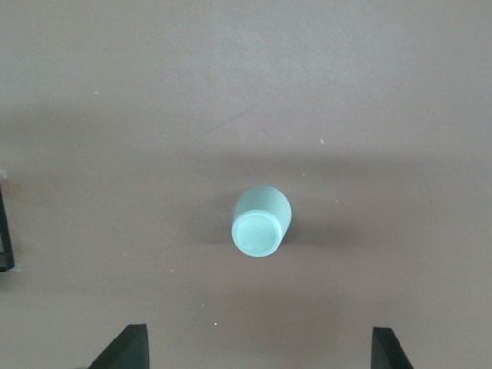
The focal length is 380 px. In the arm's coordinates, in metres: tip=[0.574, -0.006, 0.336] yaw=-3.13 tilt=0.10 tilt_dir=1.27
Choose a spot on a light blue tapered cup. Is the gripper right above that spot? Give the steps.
Light blue tapered cup: at (263, 213)
Where the gripper would land: (285, 188)
Offset right in the image ≈ -0.022 m
Offset up in the image ≈ -0.012 m
Image right, in the arm's axes = (cos(yaw), sin(yaw)) = (cos(-3.13), sin(-3.13)) = (-1.000, -0.012)
Image up, in the arm's axes = (-sin(yaw), cos(yaw)) = (0.012, -1.000)
Move = offset right × image right + offset up × image up = -0.022 × (-1.000, -0.012) + (-0.012) × (0.012, -1.000) = (0.022, 0.012) m
Target = tip + move = (0.574, -0.006) + (0.022, 0.012) = (0.596, 0.006) m
Length of the move = √(0.022² + 0.012²) = 0.025 m
Lined up (within 0.02 m)? 0.025 ≥ 0.02, so no
